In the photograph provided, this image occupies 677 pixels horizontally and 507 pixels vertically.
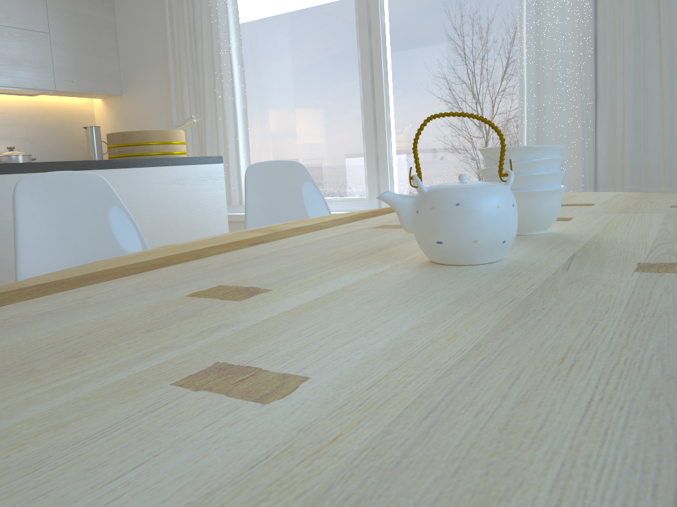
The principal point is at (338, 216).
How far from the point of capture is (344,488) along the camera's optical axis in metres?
0.27

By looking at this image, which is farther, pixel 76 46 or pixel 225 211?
pixel 76 46

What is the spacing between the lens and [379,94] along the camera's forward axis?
372 centimetres

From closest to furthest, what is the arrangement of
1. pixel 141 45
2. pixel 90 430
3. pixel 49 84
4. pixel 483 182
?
pixel 90 430 → pixel 483 182 → pixel 49 84 → pixel 141 45

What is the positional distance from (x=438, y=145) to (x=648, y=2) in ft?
4.32

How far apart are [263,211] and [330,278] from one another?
134cm

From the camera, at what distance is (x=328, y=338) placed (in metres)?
0.51

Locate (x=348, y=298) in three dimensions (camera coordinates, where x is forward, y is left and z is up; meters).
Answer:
(0.65, -0.01, -0.09)

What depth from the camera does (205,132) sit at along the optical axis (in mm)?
4267

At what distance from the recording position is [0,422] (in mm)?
372

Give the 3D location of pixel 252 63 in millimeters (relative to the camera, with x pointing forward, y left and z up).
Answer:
(4253, 627, 1113)

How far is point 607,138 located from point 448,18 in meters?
1.17

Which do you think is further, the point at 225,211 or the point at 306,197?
the point at 225,211

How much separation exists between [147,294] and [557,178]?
705 mm

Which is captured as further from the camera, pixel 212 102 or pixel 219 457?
pixel 212 102

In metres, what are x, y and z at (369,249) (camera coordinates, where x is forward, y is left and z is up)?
(0.99, -0.05, -0.06)

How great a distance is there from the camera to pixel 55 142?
479 cm

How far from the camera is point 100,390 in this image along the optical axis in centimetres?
42

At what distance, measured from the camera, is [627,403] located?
34 cm

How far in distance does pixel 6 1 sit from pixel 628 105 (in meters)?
4.03

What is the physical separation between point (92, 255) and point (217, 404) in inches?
50.8

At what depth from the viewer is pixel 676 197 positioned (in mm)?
1556

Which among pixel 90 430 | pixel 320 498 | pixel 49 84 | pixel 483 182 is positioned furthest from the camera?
pixel 49 84
